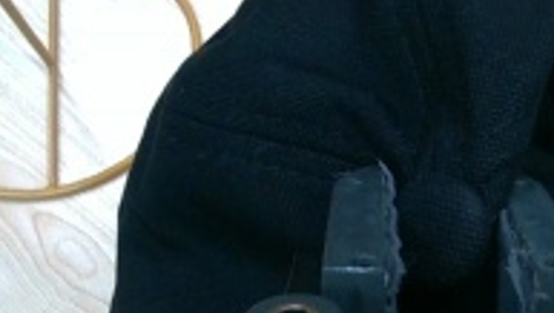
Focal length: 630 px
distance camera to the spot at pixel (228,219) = 12 centimeters.
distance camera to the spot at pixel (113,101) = 35 centimeters.
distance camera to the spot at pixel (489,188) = 9 centimeters.
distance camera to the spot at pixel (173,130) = 12 centimeters.
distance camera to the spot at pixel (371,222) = 8 centimeters.
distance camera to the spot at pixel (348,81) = 11 centimeters.
